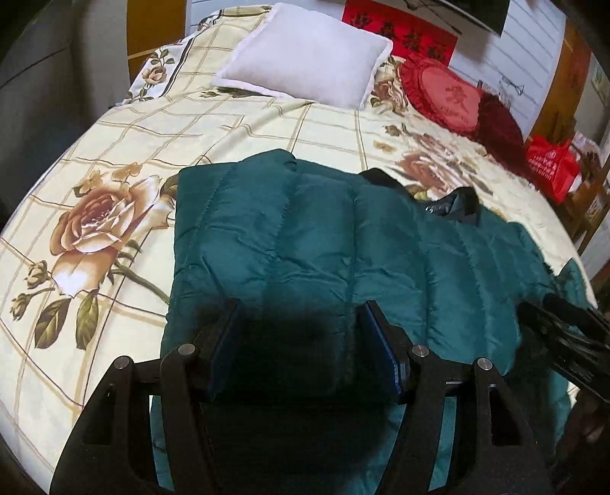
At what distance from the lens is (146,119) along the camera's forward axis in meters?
0.321

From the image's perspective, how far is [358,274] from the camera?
136 mm

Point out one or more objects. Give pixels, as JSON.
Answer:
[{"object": "bed", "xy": [114, 126]}]

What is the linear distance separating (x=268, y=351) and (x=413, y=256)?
111mm

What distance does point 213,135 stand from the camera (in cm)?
29.7

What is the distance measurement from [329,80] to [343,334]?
1.885 ft

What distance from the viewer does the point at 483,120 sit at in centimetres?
66.1

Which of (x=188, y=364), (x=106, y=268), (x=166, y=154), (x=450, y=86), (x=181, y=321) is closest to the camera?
(x=188, y=364)

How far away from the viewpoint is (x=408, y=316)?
0.125 m

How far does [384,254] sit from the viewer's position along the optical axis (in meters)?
0.146

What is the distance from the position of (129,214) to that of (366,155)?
0.335 metres

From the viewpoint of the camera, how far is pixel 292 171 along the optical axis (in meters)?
0.191

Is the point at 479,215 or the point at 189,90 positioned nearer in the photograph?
the point at 479,215

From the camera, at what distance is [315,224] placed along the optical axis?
0.151m

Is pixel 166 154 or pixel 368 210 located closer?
pixel 368 210

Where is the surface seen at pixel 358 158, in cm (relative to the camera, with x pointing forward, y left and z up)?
(32.3, -8.3, 13.5)

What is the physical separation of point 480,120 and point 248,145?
984 mm

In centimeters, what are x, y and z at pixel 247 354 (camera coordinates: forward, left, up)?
(10.6, 2.7, -5.2)
